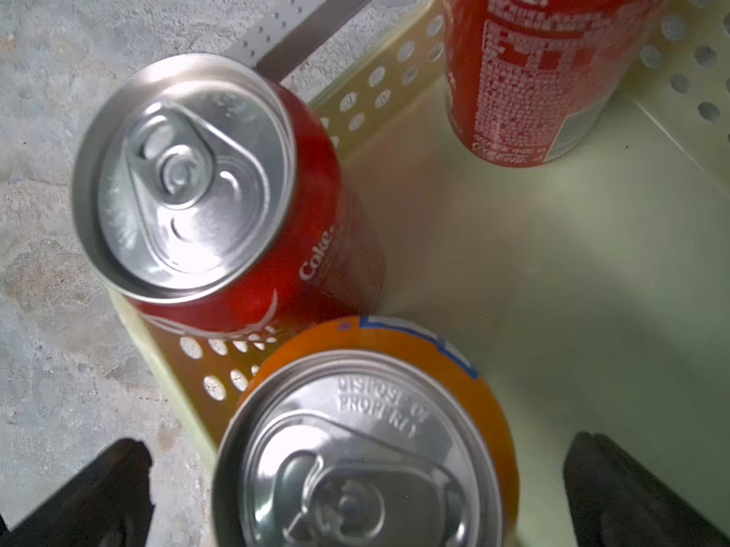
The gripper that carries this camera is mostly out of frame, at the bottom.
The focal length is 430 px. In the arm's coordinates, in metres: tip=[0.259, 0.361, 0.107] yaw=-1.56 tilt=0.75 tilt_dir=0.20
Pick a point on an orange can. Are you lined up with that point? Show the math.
Orange can: pixel (366, 495)
Where the gripper would land if lowered straight down: (373, 528)
Error right in the image ≈ 0.001 m
Error up in the image ≈ 0.009 m
Image right, in the arm's axes = (cos(yaw), sin(yaw)) = (cos(-1.56), sin(-1.56)) = (0.011, -1.000)
Image up, in the arm's axes = (-sin(yaw), cos(yaw)) = (1.000, 0.011)
Move = error right × image right + error up × image up = 0.001 × (0.011, -1.000) + 0.009 × (1.000, 0.011) = (0.009, -0.001) m
Goal = tip + move = (0.259, 0.361) + (0.009, -0.001) = (0.268, 0.360) m
Distance to move = √(0.009² + (-0.001)²) = 0.009 m
Lined up (within 0.02 m)? 0.009 < 0.02, so yes
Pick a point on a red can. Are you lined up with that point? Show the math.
Red can: pixel (221, 220)
Where the gripper would land if lowered straight down: (373, 528)
Error right in the image ≈ -0.032 m
Error up in the image ≈ 0.061 m
Image right, in the arm's axes = (cos(yaw), sin(yaw)) = (cos(-1.56), sin(-1.56)) = (0.011, -1.000)
Image up, in the arm's axes = (-sin(yaw), cos(yaw)) = (1.000, 0.011)
Move = error right × image right + error up × image up = -0.032 × (0.011, -1.000) + 0.061 × (1.000, 0.011) = (0.061, 0.033) m
Goal = tip + move = (0.259, 0.361) + (0.061, 0.033) = (0.320, 0.394) m
Distance to move = √(0.061² + 0.033²) = 0.069 m
Lined up (within 0.02 m)? 0.069 ≥ 0.02, so no
